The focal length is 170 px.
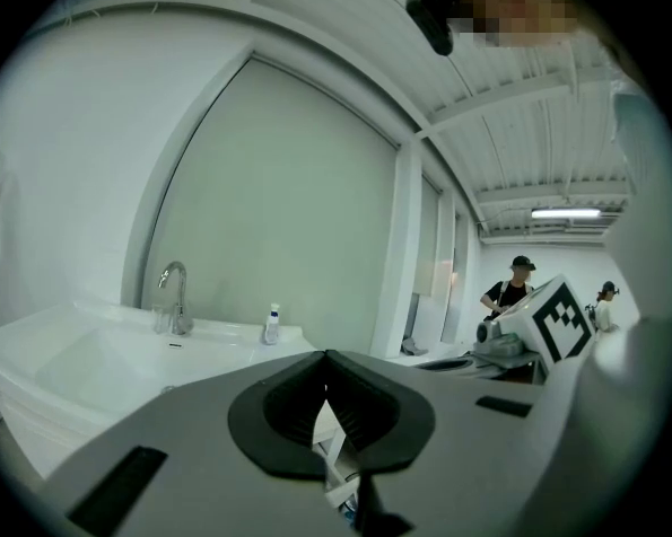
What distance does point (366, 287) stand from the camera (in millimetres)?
1229

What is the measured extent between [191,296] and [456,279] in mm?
3041

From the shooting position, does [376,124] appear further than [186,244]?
Yes

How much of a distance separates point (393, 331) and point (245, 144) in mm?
1528

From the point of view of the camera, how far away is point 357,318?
1.19m

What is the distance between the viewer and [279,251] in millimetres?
848

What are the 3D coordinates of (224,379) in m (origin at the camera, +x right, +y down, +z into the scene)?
(-0.055, 0.056, 0.066)

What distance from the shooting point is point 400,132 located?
1.33 meters

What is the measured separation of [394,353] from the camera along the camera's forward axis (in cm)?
124.5

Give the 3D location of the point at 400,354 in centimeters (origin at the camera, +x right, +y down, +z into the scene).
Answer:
(59.8, 78.7, 141.5)

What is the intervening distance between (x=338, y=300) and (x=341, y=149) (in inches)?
41.33

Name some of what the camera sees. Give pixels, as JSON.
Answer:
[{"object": "sink", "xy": [88, 364]}]

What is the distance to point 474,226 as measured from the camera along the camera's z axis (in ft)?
8.68

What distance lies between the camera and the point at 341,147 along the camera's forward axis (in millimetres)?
1070

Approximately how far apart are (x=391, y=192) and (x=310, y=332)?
130.1 centimetres

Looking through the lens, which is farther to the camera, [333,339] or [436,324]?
[436,324]

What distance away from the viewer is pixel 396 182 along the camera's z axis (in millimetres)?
1420

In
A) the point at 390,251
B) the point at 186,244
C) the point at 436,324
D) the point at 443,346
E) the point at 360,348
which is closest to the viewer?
the point at 186,244
